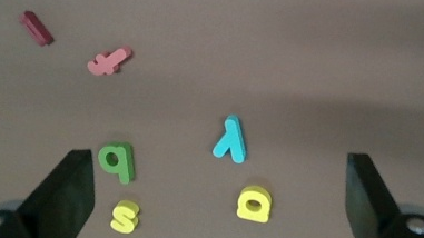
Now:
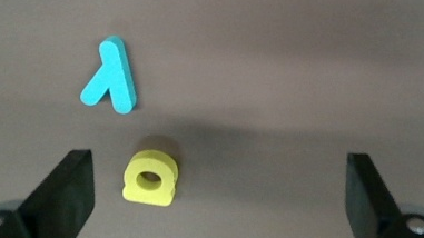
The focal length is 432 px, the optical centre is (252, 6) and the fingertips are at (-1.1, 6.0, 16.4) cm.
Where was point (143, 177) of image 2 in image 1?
[249, 203]
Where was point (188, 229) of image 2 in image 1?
out of view
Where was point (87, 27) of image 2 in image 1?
[217, 109]
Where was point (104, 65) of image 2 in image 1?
[227, 132]
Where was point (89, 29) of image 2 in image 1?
[218, 111]
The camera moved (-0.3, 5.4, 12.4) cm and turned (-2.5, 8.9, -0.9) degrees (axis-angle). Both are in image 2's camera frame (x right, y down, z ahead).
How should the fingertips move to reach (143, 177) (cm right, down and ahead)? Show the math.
Same point in image 1: (249, 203)
Lens distortion: small
With the camera's turn undone = (249, 203) rotated by (2.5, -8.9, 0.9) degrees = (179, 183)
Disparity in x = 179 - 143 = 36 px
Pixels from centre = 179 - 252 = -73 px
Depth = (focal length * move right - pixels from centre * move ahead) / disparity = (432 * (-0.3) - (-73) * 12.4) / 36 = (-129.6 - (-905.2)) / 36 = 775.6 / 36 = 21.5 cm
Right of the camera = (x - centre x) * depth / focal length = (143 - 252) * 21.5 / 432 = -5.4 cm
Down from the camera = (y - centre y) * depth / focal length = (177 - 6) * 21.5 / 432 = 8.5 cm
Offset = (right, down, depth) - fingertips = (-5.4, 8.5, 21.5) - (-1.1, 6.0, 16.4) = (-4.3, 2.5, 5.1) cm
Between the fingers? no
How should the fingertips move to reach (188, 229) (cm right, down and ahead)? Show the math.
Same point in image 1: out of view, so can't triangulate
Estimated depth ≈ 21.9 cm
Right of the camera = (x - centre x) * depth / focal length = (188 - 252) * 21.9 / 432 = -3.2 cm
Down from the camera = (y - centre y) * depth / focal length = (229 - 6) * 21.9 / 432 = 11.3 cm
Offset = (right, down, depth) - fingertips = (-3.2, 11.3, 21.9) - (-1.1, 6.0, 16.4) = (-2.1, 5.3, 5.5) cm
Between the fingers? no
